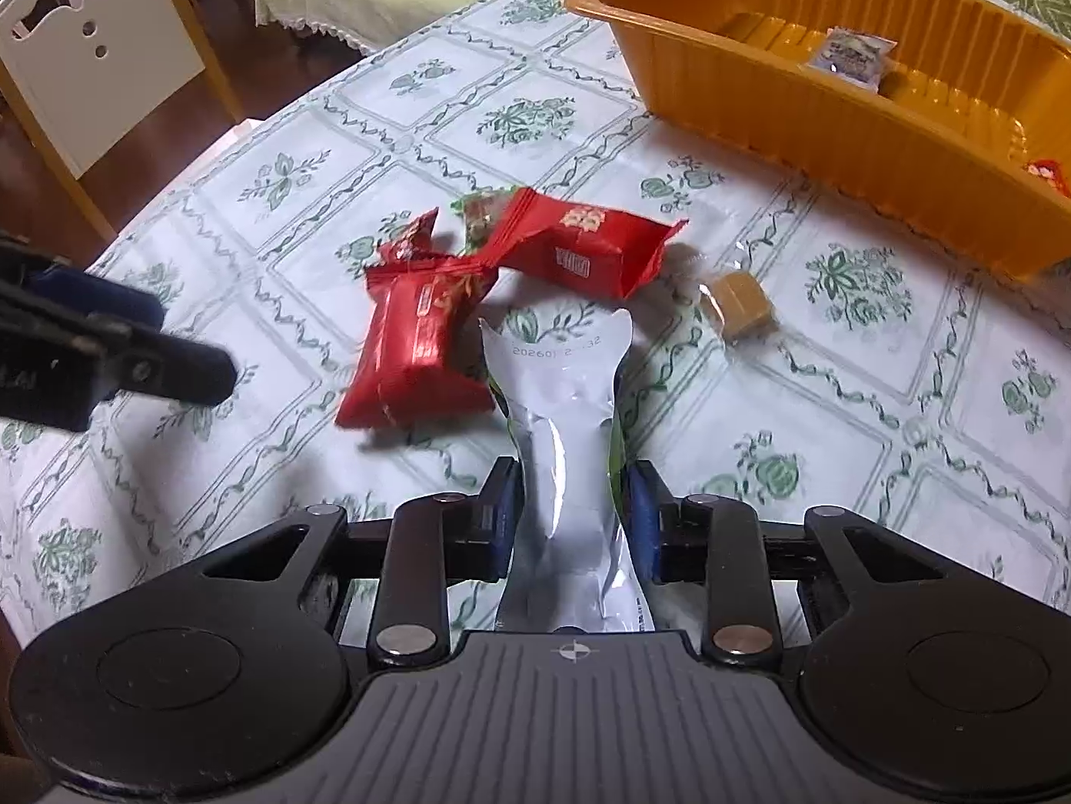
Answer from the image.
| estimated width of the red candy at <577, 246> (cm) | 3.1 |
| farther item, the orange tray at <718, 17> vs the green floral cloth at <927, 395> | orange tray |
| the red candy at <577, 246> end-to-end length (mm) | 62 |
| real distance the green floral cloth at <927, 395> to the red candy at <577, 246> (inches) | 5.5 |
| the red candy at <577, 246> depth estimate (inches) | 7.7 |
